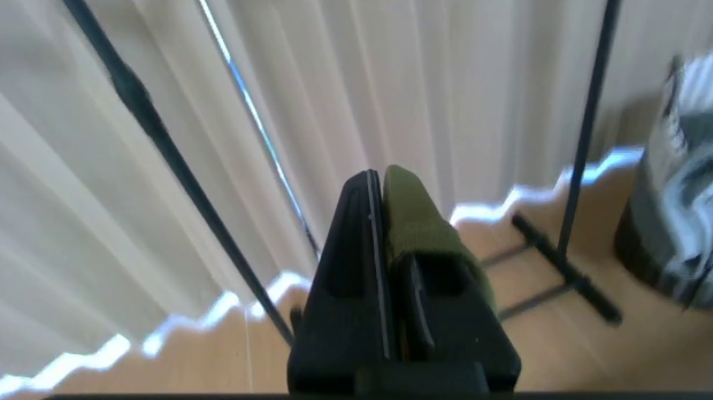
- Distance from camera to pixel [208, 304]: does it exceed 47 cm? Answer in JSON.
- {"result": true}
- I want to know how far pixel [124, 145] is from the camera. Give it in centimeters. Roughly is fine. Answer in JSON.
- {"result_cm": 78}
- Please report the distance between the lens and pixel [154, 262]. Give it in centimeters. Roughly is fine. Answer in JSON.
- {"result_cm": 96}
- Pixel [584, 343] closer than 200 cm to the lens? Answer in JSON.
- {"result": true}
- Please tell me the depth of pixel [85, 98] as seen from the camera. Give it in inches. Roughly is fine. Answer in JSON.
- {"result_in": 28}
